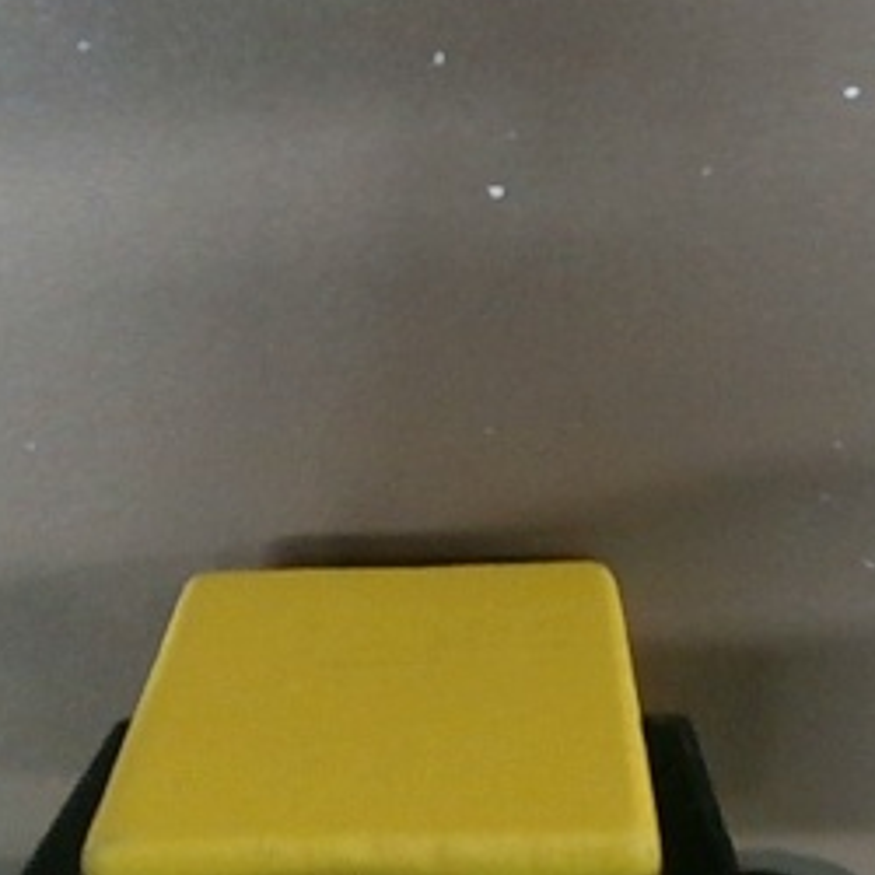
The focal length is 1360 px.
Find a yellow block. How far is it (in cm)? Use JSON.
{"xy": [379, 848], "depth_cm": 11.4}
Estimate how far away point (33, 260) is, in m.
0.16
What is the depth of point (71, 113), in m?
0.15
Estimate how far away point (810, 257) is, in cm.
14.2
